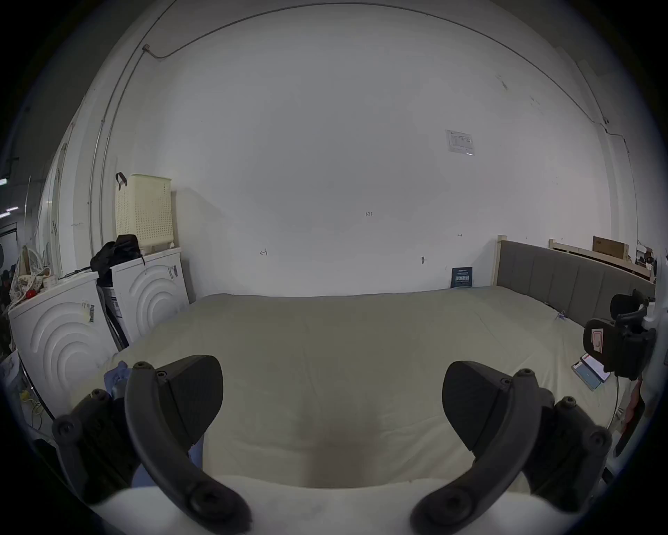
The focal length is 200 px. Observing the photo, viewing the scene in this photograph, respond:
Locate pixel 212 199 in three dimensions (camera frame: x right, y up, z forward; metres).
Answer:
(-0.803, 0.452, 1.084)

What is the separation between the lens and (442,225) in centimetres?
109.4

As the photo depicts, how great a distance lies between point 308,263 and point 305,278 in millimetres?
91

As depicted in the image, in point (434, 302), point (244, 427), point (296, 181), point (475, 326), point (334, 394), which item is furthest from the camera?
point (296, 181)

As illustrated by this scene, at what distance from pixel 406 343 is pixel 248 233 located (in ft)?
3.425

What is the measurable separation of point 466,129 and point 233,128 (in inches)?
62.02

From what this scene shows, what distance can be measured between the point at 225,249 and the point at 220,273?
0.557 ft

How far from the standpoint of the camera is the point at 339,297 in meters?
1.100

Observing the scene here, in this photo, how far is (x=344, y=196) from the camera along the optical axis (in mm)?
1074

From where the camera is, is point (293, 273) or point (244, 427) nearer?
point (244, 427)

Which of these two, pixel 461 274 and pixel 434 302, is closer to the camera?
pixel 434 302

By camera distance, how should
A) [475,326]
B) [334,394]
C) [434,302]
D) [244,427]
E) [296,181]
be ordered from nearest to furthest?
[244,427] < [334,394] < [475,326] < [434,302] < [296,181]

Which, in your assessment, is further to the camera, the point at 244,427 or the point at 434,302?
the point at 434,302

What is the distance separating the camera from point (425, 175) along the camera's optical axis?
1033 mm

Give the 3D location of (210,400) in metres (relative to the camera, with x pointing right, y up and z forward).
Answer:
(-0.057, -0.060, 0.065)

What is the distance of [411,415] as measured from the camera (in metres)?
0.336

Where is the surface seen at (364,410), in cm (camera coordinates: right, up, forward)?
(6.7, -32.0, 36.9)

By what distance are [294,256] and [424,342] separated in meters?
0.843

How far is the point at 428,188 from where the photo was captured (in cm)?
105.0

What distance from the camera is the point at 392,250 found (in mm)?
1134

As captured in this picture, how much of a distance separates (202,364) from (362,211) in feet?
3.635

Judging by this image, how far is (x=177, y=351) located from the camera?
0.538 m

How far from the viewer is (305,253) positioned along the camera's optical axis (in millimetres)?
1147
